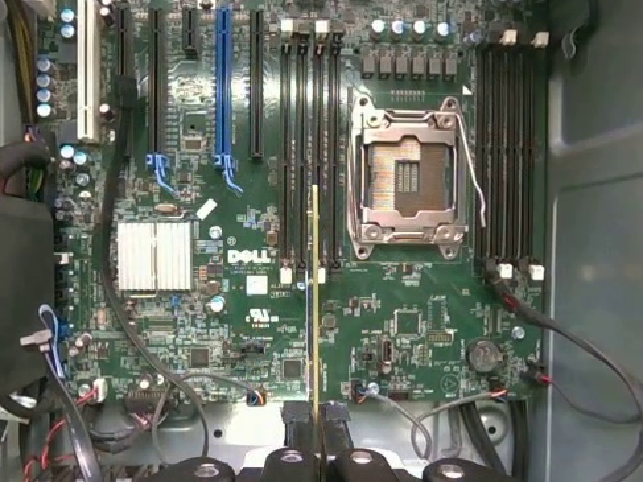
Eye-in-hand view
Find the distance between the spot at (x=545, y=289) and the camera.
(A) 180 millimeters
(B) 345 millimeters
(B) 345 millimeters
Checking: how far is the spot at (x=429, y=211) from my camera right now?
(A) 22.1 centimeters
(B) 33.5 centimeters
(B) 33.5 centimeters
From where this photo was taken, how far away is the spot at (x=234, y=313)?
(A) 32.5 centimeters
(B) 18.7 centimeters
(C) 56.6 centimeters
(A) 32.5 centimeters
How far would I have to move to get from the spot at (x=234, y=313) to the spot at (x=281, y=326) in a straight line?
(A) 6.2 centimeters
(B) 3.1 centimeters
(B) 3.1 centimeters
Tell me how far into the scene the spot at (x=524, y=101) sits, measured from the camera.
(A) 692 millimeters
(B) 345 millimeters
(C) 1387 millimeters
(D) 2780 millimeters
(B) 345 millimeters
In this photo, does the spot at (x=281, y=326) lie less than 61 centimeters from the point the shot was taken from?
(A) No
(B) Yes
(B) Yes
